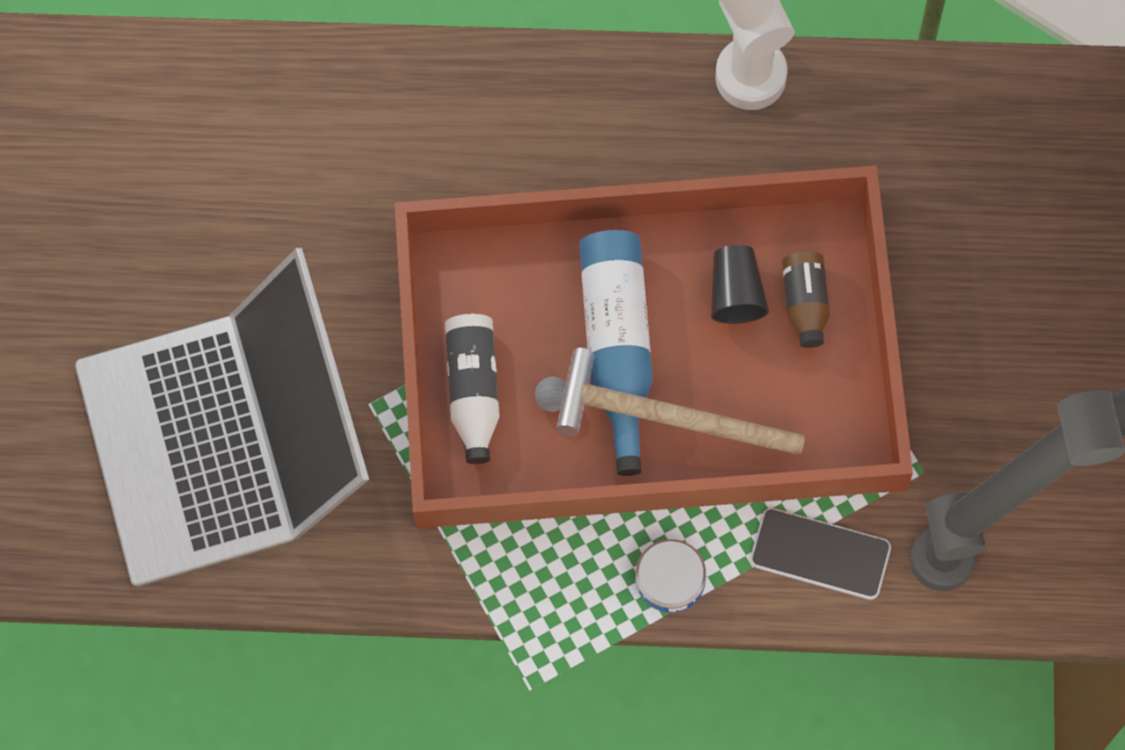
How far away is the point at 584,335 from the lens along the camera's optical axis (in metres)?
3.529

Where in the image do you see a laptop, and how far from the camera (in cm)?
(223,431), 349.0 cm

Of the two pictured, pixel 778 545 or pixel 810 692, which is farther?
pixel 810 692

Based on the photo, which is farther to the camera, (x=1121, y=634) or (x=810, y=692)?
(x=810, y=692)

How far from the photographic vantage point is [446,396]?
11.506 feet

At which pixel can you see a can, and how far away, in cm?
(671, 575), 339.5 cm

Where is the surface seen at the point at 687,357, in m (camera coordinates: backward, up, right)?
(-3.516, 0.021, 0.156)

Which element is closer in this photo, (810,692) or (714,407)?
(714,407)

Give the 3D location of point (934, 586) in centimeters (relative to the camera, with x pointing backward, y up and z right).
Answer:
(-339.7, -25.4, 44.7)

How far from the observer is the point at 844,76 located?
11.925 ft

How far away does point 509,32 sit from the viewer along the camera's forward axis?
144.31 inches

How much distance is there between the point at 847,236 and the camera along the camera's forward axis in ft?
11.686

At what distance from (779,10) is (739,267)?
1.041ft

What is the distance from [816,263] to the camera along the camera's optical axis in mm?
3501

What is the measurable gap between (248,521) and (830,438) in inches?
28.32

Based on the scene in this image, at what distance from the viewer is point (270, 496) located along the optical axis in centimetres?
346.1

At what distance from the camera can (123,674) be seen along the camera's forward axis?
167.91 inches

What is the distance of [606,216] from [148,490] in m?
0.665

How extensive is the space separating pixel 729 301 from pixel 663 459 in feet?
0.689
